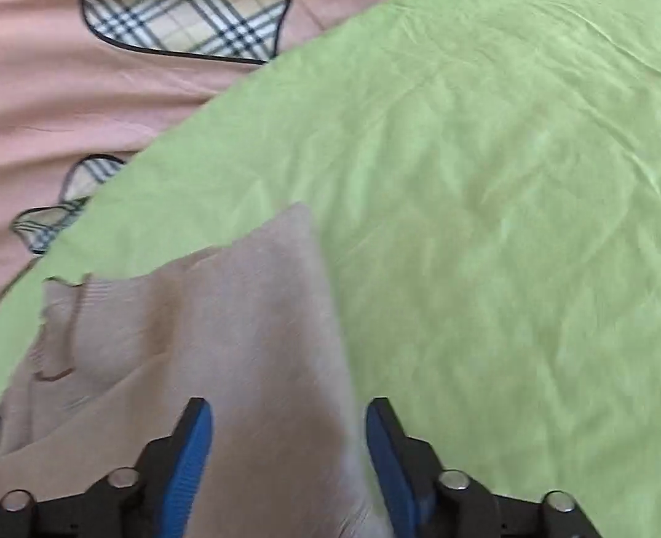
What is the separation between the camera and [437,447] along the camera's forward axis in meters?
0.127

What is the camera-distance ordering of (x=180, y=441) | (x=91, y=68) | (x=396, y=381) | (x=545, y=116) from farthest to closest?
(x=91, y=68)
(x=545, y=116)
(x=396, y=381)
(x=180, y=441)

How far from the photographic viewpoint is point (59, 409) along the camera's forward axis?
0.210 metres

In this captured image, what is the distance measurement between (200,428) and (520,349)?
0.385 feet

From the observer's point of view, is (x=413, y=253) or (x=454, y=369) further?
(x=413, y=253)

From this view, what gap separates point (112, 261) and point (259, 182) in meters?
0.159

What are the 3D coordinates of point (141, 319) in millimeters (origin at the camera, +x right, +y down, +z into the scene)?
(-115, 30, 208)

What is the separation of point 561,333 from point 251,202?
0.688 ft

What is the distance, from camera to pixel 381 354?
16.4cm

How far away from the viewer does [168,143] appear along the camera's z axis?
1.077ft

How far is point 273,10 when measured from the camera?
0.957 feet

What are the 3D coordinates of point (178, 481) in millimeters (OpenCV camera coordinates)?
(-35, 50, 73)

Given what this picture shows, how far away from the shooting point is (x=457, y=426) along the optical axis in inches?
5.00

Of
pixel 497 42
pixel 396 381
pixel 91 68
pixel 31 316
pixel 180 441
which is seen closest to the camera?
pixel 180 441

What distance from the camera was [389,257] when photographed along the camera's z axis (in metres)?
0.187

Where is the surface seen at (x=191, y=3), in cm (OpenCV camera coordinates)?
(-11.6, -24.8, 26.5)

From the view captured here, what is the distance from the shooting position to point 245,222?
0.827 feet

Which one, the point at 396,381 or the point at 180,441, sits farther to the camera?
the point at 396,381

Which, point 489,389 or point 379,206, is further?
point 379,206

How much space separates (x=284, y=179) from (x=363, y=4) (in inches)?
8.32

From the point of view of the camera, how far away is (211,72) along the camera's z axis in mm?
316

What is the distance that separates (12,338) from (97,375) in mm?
283

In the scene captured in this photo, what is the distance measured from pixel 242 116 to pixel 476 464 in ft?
1.001
